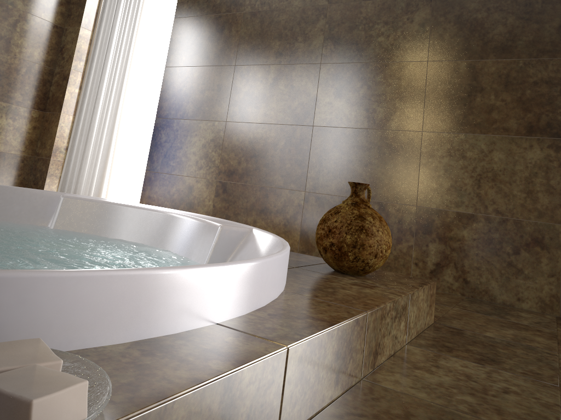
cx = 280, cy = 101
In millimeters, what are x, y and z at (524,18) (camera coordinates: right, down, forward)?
(1126, -384, 2190)

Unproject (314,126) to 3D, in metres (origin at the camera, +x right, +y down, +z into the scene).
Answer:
(0.18, 0.14, 2.59)

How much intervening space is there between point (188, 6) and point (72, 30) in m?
1.22

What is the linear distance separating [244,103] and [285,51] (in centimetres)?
40

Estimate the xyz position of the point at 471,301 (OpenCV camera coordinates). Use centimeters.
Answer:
(79, 83, 196)

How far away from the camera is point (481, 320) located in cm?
161

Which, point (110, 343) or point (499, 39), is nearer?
point (110, 343)

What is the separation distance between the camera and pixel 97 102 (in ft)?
11.2

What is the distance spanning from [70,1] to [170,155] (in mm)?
1824

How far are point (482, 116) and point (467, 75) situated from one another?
0.69 feet

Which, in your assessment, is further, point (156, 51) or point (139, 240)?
point (156, 51)

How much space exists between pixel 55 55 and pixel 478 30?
3191mm

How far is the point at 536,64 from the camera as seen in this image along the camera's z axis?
2.12 meters

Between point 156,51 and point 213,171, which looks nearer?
point 213,171

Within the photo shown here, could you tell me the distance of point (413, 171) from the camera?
2.27 m

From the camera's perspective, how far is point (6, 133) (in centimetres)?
352

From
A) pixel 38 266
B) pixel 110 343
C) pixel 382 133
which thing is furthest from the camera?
pixel 382 133

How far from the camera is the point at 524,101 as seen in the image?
6.91 ft

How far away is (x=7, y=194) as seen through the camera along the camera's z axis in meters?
1.94

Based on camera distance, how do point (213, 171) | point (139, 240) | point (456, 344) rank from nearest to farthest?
1. point (456, 344)
2. point (139, 240)
3. point (213, 171)

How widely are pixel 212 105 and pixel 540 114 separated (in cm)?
180

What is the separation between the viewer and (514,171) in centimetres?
206

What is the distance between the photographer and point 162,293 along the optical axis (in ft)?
2.06
